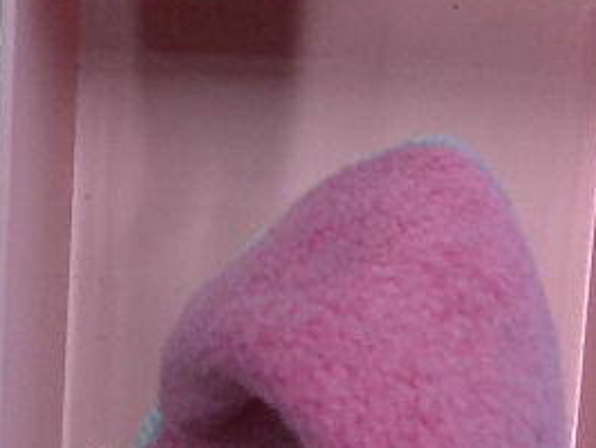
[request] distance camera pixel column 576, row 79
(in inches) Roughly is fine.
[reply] 17
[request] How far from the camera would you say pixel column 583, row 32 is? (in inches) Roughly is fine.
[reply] 17
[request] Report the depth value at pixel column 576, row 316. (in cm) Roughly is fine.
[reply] 46
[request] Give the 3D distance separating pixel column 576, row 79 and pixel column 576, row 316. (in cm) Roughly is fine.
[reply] 10
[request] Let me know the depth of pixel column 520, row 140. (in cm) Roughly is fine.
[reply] 44
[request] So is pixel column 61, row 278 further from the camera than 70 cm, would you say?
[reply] No
